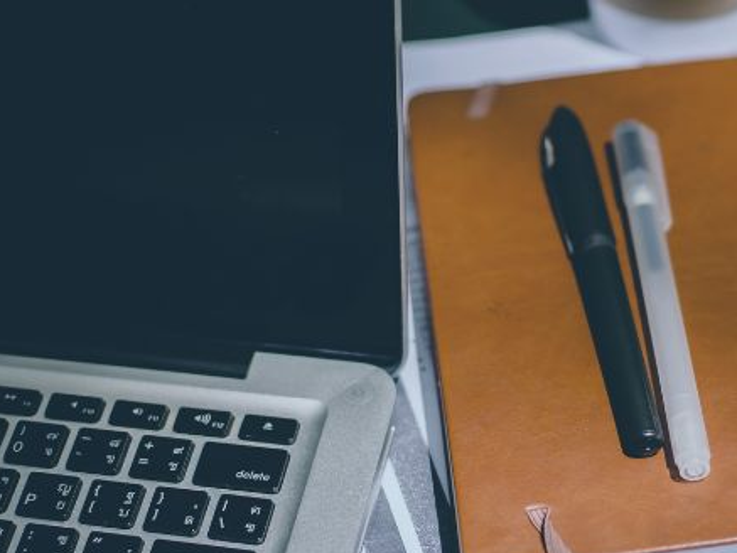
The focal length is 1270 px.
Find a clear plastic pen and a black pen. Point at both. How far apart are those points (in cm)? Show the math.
Clear plastic pen: at (660, 295), depth ≈ 39.9 cm
Black pen: at (599, 279), depth ≈ 40.1 cm
Offset in the image plane ≈ 2.0 cm
Depth offset = 40.1 − 39.9 = 0.2 cm
Distance = √(offset in the image plane² + depth offset²) = √(2.0² + 0.2²) = 2.0 cm
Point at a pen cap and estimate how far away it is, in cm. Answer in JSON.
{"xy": [641, 167], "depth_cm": 41.9}
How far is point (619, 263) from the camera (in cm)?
41.2
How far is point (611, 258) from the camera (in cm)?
40.6
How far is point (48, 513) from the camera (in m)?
0.352
